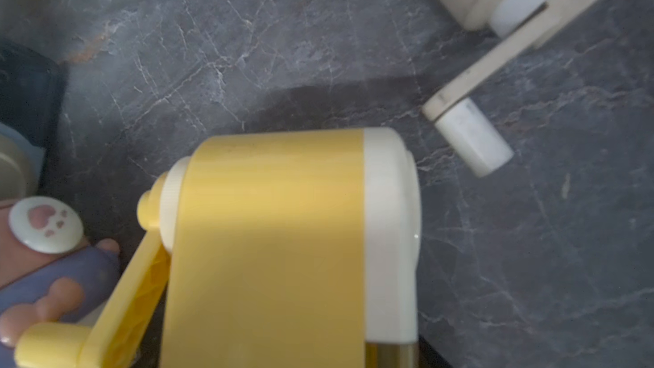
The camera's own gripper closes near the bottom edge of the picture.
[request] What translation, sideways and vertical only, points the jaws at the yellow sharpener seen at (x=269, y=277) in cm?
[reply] 0.6cm to the left / 4.0cm up
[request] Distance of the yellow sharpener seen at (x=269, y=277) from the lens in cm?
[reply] 7.0cm
